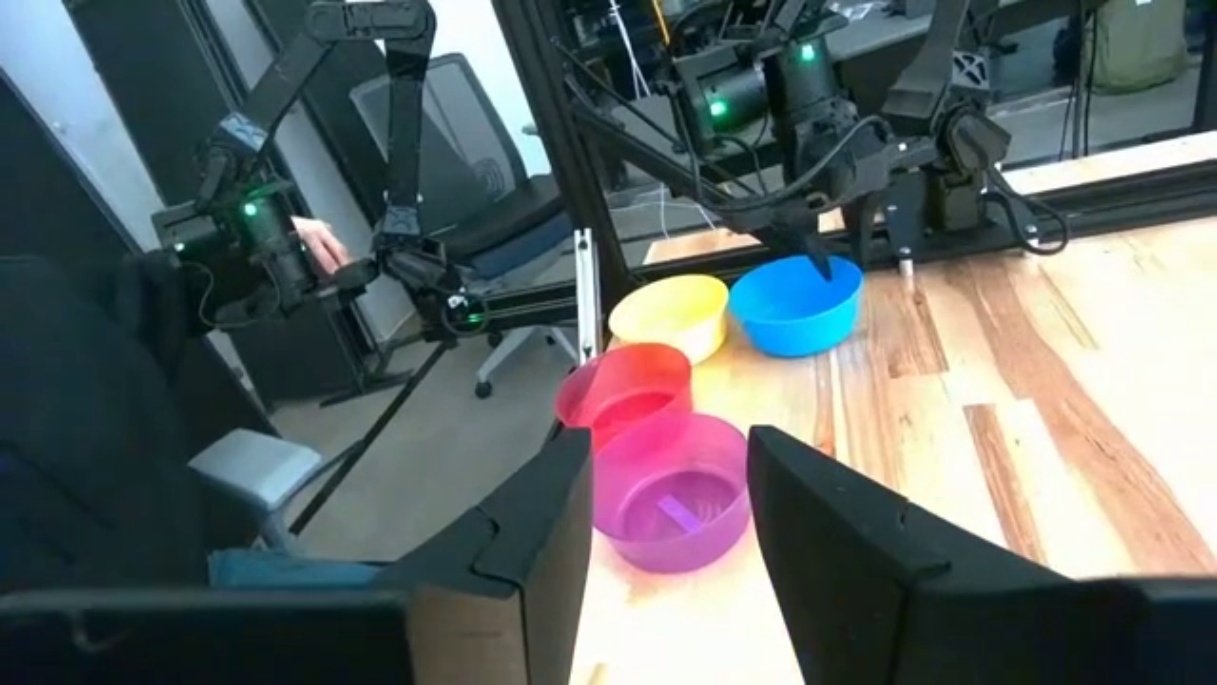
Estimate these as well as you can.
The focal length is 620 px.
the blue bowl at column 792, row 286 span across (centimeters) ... 11.4
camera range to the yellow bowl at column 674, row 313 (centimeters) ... 63.8
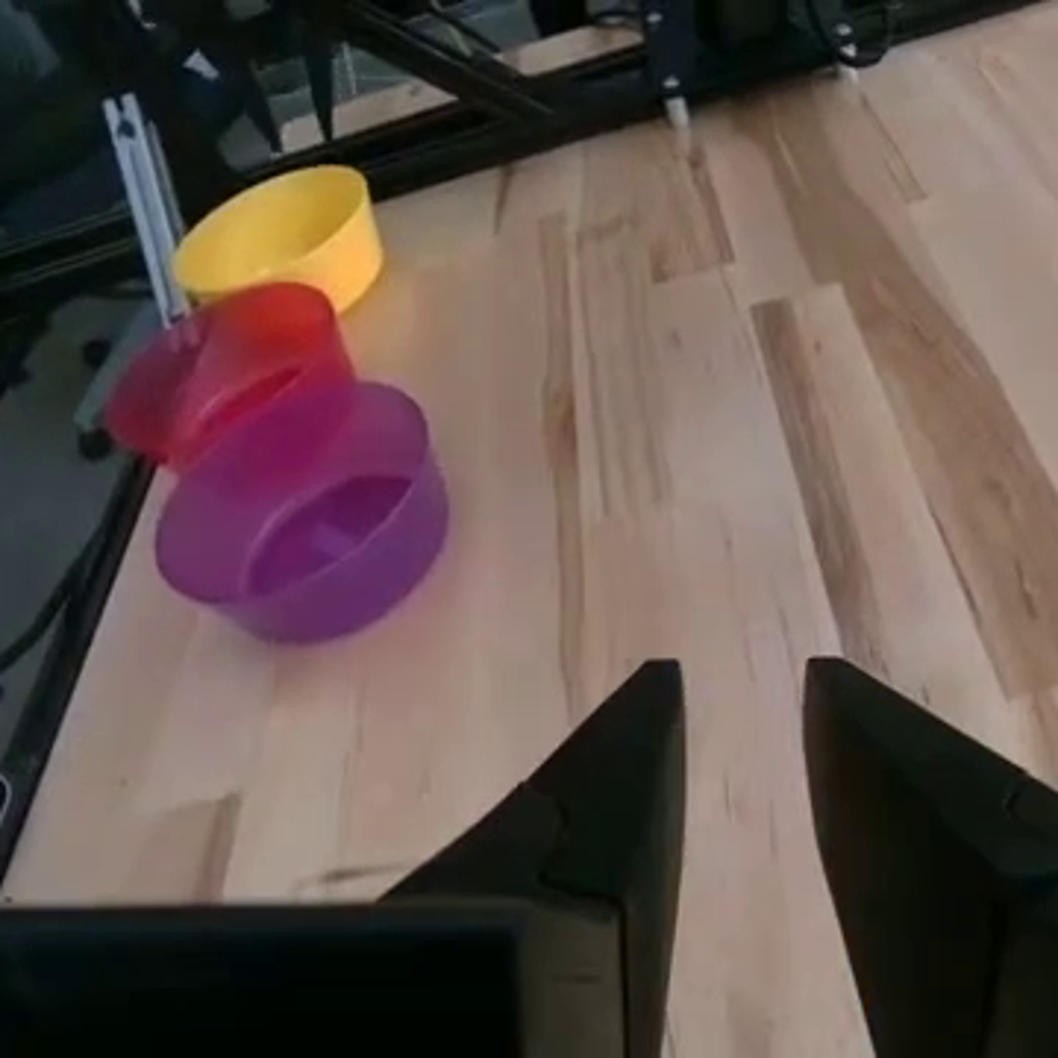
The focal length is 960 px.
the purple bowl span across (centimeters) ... 11.6
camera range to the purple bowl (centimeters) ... 43.6
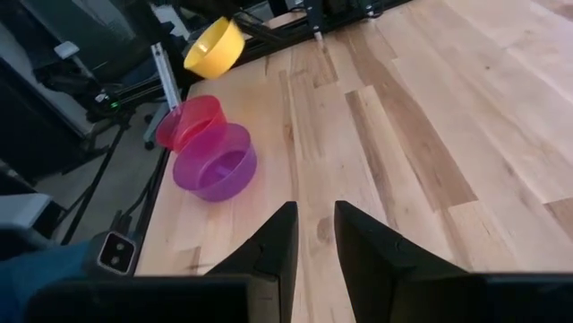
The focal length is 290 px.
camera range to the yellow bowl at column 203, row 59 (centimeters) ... 46.0
